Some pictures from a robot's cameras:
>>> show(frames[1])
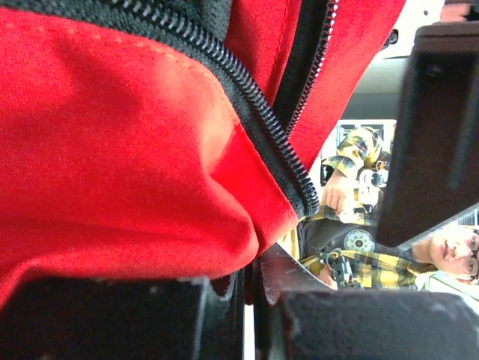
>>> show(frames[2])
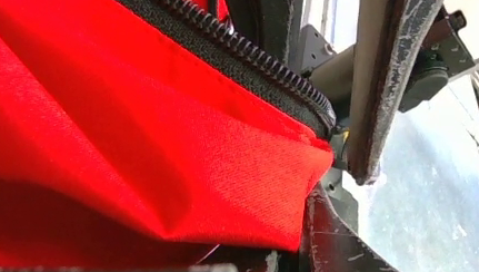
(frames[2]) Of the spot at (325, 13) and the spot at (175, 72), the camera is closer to the spot at (175, 72).
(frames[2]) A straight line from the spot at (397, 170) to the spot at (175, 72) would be 19 inches long.
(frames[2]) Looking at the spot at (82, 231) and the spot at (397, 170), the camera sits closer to the spot at (82, 231).
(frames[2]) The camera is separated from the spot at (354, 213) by 16 inches.
